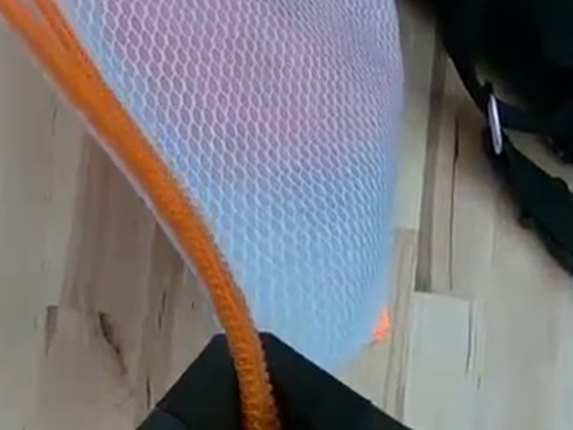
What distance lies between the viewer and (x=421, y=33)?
32.0 centimetres

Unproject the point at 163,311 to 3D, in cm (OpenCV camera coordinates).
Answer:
(-5.6, 4.4, 24.9)

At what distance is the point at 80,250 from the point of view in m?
0.239

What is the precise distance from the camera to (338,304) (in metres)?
0.165

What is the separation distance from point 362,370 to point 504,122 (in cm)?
14.4

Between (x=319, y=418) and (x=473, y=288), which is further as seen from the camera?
(x=473, y=288)

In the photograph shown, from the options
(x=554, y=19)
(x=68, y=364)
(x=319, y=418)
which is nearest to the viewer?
(x=319, y=418)

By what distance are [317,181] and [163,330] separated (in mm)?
117

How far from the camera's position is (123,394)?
9.32 inches

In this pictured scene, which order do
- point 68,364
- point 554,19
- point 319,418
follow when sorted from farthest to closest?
1. point 554,19
2. point 68,364
3. point 319,418

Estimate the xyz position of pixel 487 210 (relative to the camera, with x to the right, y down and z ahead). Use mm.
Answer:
(104, -1, 320)

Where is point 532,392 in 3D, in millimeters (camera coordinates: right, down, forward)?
(128, 95, 314)

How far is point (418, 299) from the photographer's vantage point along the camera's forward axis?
0.976ft

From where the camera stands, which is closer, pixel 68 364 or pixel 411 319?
pixel 68 364

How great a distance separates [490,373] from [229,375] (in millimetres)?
257

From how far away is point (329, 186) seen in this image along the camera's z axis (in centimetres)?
17.5

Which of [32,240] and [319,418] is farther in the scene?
[32,240]

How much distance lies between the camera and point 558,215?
1.054 ft

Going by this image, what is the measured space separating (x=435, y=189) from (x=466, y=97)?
0.180 feet

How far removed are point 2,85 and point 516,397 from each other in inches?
11.78

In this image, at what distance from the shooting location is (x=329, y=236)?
0.169 meters

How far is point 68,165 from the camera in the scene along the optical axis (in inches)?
9.53

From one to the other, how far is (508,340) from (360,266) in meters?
0.175
